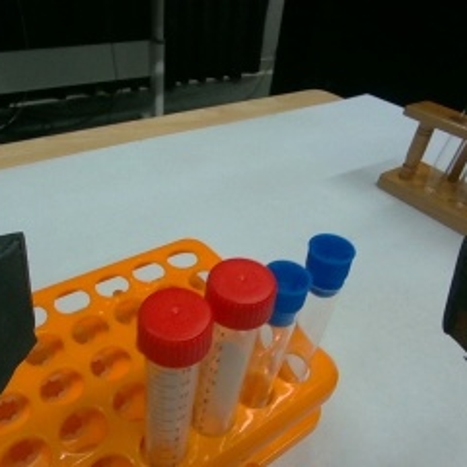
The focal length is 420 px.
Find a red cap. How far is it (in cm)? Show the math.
Pixel: (174, 337)
Opposite edges: (174, 288), (174, 366)
Span in pixels = 366 - 288 = 78 px
Real span ≈ 2.1 cm
Distance = focal length * real span / span in pixels = 420 * 2.1 / 78 = 11.3 cm
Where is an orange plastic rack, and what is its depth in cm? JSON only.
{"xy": [65, 417], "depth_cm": 16.7}
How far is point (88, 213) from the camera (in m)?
0.362
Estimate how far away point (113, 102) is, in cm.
223.3
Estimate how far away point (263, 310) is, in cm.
12.2
